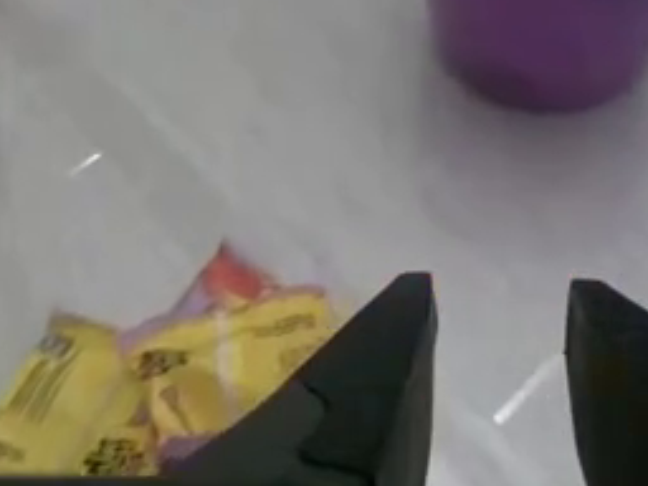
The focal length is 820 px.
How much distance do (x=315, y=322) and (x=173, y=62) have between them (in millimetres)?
170

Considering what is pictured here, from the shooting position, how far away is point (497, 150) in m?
0.36

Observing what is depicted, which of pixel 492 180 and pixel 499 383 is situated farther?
pixel 492 180

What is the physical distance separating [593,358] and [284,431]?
0.04 metres

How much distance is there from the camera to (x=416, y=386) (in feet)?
0.26

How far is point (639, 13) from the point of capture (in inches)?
11.74

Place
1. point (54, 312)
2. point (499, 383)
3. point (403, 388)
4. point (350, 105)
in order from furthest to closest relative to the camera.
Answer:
1. point (350, 105)
2. point (54, 312)
3. point (499, 383)
4. point (403, 388)

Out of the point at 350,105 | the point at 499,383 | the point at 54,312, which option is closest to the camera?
the point at 499,383

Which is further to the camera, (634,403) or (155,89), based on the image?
(155,89)

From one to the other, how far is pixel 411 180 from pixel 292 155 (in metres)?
0.06

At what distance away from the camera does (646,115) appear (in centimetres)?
36.2

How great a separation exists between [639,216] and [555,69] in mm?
72

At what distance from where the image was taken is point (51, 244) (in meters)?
0.37

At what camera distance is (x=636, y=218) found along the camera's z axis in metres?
0.34

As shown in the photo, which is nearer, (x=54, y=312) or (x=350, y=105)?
(x=54, y=312)

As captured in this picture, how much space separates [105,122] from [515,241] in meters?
0.20

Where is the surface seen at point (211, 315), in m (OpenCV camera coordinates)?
(-0.041, 0.026, 0.321)

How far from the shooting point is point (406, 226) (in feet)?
1.15

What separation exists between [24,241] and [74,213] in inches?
0.91

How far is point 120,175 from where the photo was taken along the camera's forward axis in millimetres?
381

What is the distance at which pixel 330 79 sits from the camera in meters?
0.39

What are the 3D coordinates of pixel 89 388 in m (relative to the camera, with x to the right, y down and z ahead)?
(-0.085, 0.053, 0.322)

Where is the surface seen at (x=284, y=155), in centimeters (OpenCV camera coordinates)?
(-1.6, -4.0, 37.6)
